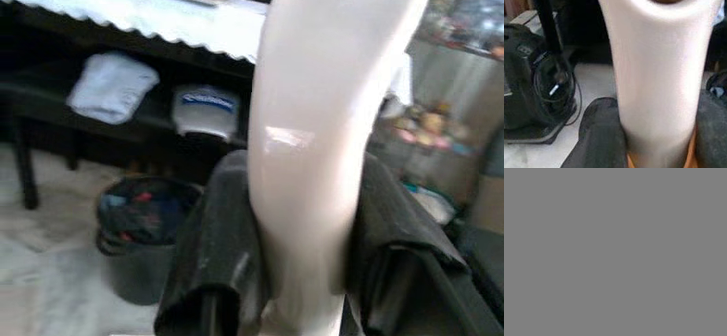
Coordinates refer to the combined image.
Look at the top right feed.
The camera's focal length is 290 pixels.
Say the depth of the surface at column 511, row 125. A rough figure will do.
106 centimetres
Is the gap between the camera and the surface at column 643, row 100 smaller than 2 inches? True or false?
false
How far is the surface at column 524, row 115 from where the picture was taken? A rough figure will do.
104 centimetres
